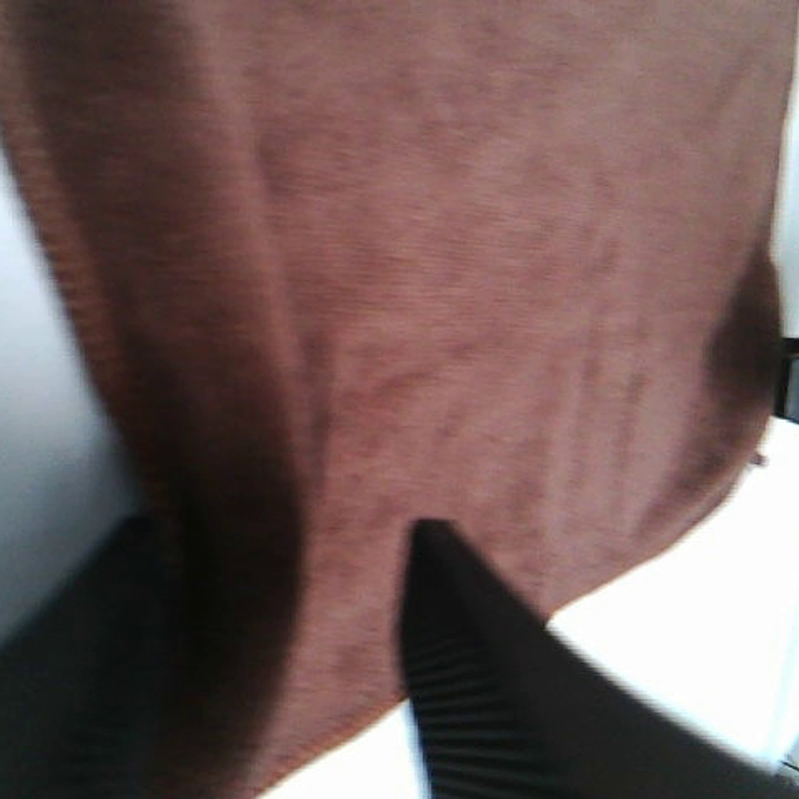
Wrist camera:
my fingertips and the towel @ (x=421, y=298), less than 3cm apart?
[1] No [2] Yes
[1]
